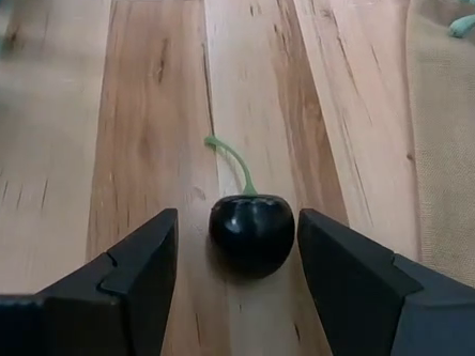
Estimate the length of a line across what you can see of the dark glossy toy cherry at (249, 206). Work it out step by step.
Physical size ≈ 2.3 cm
Endpoints: (212, 208), (289, 204)
Apparent size = √((289 − 212)² + (208 − 204)²) = 77 px
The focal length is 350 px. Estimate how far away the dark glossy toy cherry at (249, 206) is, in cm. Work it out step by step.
Distance from the camera = focal length × physical size / apparent size = 350 × 2.3 / 77 = 10.5 cm
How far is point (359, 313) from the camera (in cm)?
7.2
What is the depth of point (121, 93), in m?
0.14
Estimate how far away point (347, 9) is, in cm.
16.9
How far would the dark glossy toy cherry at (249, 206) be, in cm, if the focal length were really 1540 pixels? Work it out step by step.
Distance from the camera = focal length × physical size / apparent size = 1540 × 2.3 / 77 = 46.0 cm
